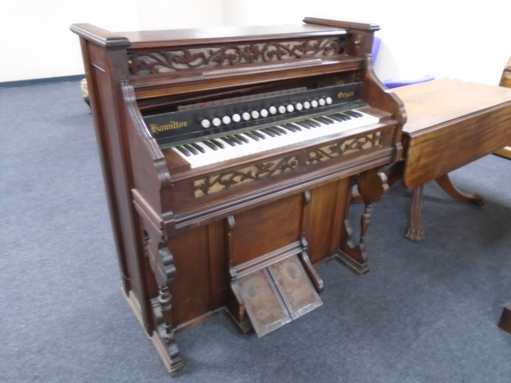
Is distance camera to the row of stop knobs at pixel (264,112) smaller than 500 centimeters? yes
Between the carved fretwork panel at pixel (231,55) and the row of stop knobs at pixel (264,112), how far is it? around 26.8 centimeters
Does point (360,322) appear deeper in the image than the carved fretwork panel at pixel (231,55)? yes
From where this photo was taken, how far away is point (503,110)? around 313.4 centimeters
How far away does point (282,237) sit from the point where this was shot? around 280.2 centimeters
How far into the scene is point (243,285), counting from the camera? around 269.5 centimeters
